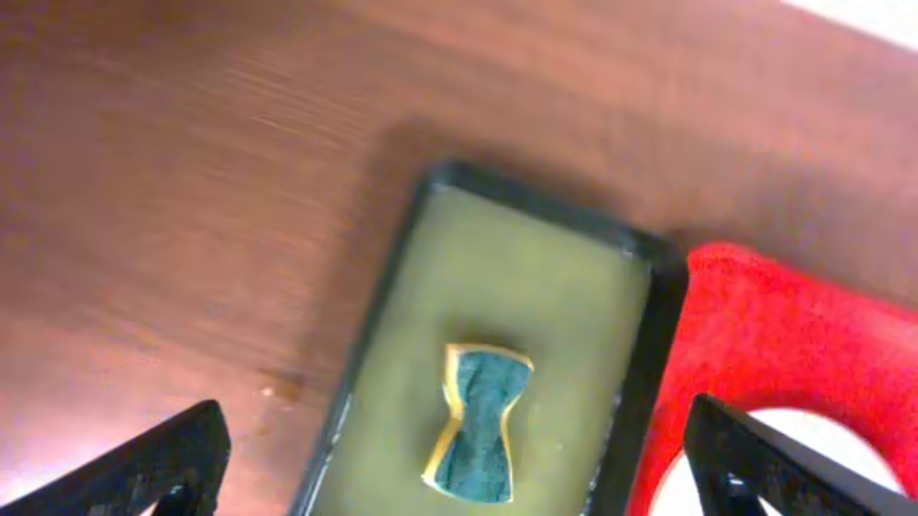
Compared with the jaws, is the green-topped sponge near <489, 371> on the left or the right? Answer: That's right.
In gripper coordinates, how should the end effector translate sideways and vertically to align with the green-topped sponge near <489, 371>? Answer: You'd move 19 mm to the right and 120 mm down.
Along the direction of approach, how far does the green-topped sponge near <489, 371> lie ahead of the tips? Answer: Approx. 160 mm.
